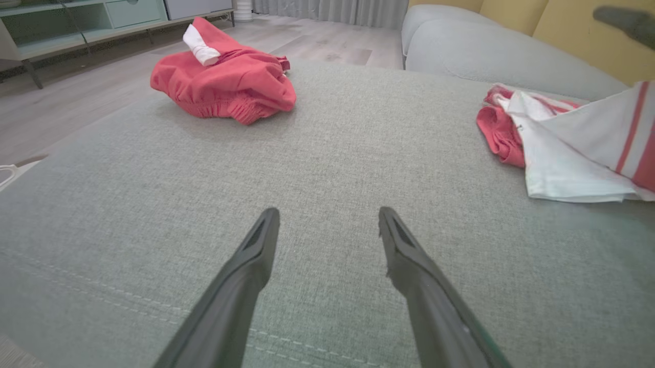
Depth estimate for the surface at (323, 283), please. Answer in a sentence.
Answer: Seen from the camera, the surface at (323, 283) lies at a depth of 14.0 cm.
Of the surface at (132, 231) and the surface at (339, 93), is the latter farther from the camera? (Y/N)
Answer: Y
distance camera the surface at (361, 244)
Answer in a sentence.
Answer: The z-distance from the camera to the surface at (361, 244) is 15.8 cm.
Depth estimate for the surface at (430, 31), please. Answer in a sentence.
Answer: The estimated depth of the surface at (430, 31) from the camera is 106.9 cm.
